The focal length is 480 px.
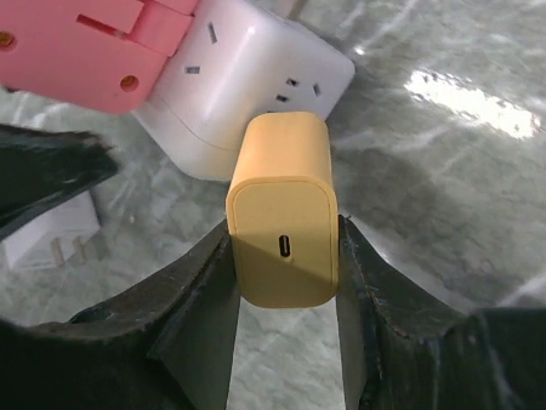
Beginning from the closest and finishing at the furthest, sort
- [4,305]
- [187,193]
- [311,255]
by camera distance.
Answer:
[311,255], [187,193], [4,305]

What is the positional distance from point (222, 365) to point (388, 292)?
2.18 inches

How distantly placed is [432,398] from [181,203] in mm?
201

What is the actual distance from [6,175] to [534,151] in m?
0.154

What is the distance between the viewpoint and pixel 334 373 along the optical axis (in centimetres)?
18.8

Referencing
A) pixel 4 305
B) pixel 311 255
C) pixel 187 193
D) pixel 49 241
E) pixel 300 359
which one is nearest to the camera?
pixel 311 255

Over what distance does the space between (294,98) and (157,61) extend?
0.045 metres

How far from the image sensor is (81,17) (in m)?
0.130

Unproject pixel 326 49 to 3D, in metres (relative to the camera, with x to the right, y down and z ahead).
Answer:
(0.018, -0.052, 0.155)

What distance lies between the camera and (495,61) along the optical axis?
14.9 centimetres

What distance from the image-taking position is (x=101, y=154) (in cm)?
13.4

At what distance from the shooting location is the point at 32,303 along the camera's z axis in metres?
0.328

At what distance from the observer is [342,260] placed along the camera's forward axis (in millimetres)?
123

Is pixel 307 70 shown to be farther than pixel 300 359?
No

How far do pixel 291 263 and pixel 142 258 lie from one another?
0.152 metres

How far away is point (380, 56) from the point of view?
17.4 cm

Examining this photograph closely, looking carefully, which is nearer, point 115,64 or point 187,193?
point 115,64

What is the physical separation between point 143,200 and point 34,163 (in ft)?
0.420

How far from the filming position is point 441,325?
6.8 cm

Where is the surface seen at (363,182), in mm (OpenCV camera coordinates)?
(34, -9, 179)

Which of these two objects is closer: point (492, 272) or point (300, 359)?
point (492, 272)

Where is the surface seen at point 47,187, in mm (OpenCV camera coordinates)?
(-63, -5, 137)

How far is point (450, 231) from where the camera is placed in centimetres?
15.9
